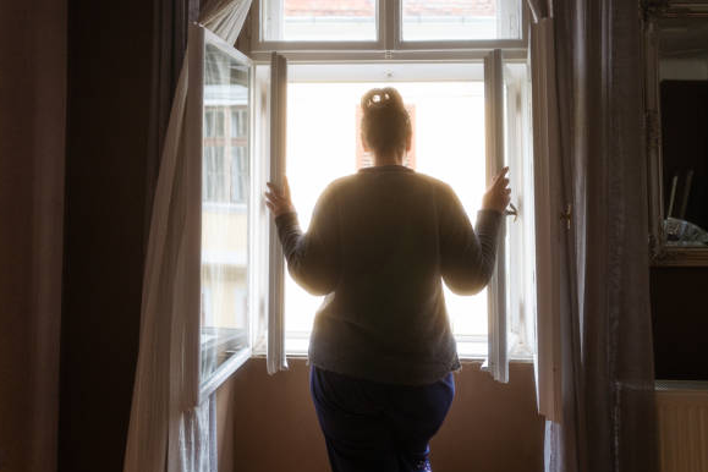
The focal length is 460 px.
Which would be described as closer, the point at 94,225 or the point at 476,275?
the point at 476,275

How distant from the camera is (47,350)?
1578 millimetres

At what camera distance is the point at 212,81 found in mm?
1498

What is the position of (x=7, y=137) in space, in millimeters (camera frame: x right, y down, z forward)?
(-1030, -293, 1374)

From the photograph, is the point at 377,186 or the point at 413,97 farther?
the point at 413,97

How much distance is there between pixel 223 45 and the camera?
1535 mm

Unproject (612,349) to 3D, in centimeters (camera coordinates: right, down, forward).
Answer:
(86, 38, 152)

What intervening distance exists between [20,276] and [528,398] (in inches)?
72.0

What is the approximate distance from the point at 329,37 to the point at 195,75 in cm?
77

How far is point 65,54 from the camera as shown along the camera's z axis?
1.73 meters

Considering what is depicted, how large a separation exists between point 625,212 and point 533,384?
738 mm

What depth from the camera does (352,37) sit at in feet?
6.34

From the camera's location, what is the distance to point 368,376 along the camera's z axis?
1.13 meters

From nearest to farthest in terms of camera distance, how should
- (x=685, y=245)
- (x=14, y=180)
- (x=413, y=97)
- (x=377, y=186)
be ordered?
(x=377, y=186) → (x=14, y=180) → (x=685, y=245) → (x=413, y=97)

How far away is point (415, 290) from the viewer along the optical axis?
1.15 m

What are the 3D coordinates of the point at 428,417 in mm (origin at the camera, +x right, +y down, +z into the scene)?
(194, 471, 1182)

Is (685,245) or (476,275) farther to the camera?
(685,245)

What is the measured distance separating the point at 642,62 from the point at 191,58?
1.61 m

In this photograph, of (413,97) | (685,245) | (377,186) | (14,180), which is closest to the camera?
(377,186)

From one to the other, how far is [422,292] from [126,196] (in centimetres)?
123

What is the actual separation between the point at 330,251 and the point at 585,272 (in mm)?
890

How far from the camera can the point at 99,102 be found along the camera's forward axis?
1.76m

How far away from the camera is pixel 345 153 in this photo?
264 cm
